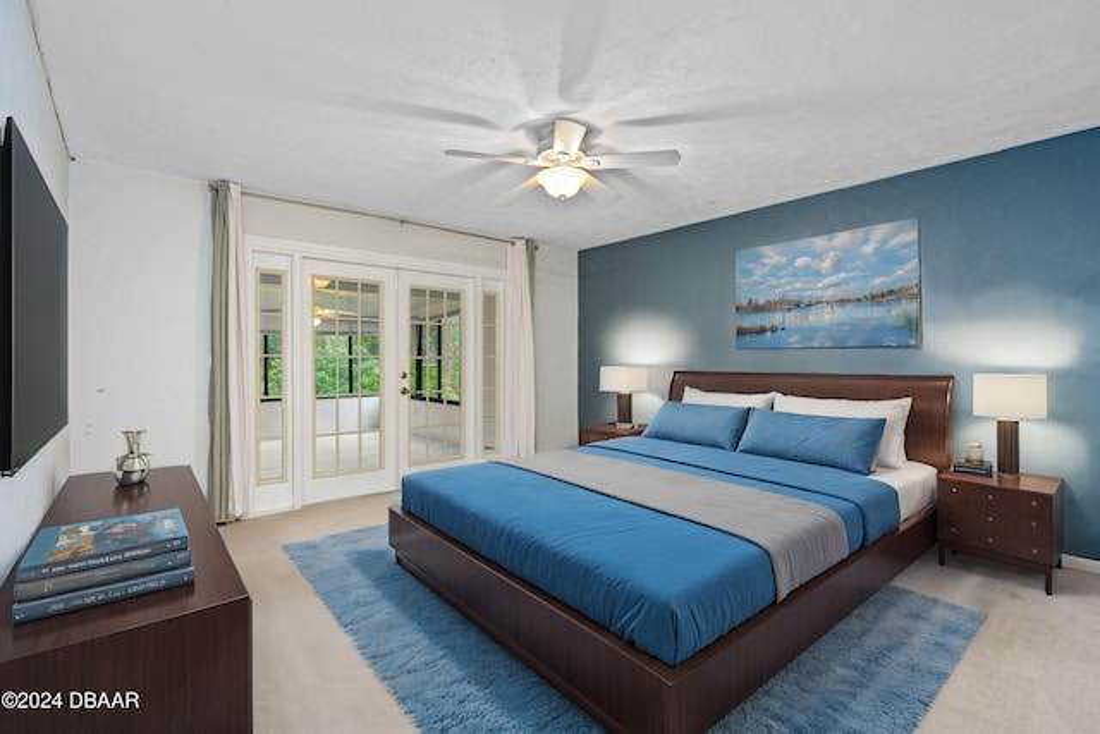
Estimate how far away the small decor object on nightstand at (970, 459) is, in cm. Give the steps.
Opposite edges: (952, 465), (993, 465)
True size ≈ 24.9 cm
Size in the image = 993 - 952 = 41 px
Focal length ≈ 530 px
Depth = focal length × true size / size in the image = 530 × 24.9 / 41 = 321.9 cm
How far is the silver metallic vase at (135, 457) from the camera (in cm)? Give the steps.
Opposite edges: (133, 430), (133, 485)
True size ≈ 28.0 cm
Size in the image = 485 - 430 = 55 px
Depth = focal length × true size / size in the image = 530 × 28.0 / 55 = 269.8 cm
